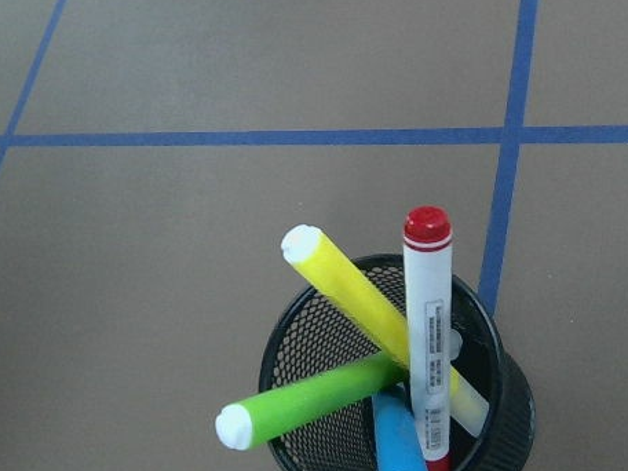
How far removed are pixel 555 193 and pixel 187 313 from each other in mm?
219

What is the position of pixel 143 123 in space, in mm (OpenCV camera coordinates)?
(-120, -79, 463)

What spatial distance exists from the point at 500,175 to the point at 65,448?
299 millimetres

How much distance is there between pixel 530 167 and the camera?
0.32 meters

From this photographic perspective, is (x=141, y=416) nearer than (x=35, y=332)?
Yes

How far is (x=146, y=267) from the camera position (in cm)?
41.1

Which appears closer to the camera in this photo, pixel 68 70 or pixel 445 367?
pixel 445 367

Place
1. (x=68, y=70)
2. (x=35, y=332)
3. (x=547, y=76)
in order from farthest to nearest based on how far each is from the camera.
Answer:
(x=68, y=70), (x=35, y=332), (x=547, y=76)

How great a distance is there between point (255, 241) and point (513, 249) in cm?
15.1

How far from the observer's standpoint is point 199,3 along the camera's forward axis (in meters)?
0.49

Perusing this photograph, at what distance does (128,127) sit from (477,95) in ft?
0.83

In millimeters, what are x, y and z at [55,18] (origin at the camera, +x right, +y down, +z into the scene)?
(-219, -184, 561)

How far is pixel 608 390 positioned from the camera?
0.27 m

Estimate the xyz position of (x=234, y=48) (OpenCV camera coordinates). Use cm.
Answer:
(-5.5, -12.9, 45.2)

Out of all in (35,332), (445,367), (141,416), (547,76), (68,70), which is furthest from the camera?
(68,70)

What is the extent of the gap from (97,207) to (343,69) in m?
0.20

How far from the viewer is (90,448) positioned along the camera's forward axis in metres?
0.38

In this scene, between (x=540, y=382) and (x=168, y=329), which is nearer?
(x=540, y=382)

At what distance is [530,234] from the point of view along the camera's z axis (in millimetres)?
310

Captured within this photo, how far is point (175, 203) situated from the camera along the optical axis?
0.42m

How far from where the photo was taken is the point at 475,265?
31.7cm

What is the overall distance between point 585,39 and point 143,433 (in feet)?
1.07

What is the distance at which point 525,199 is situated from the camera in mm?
318
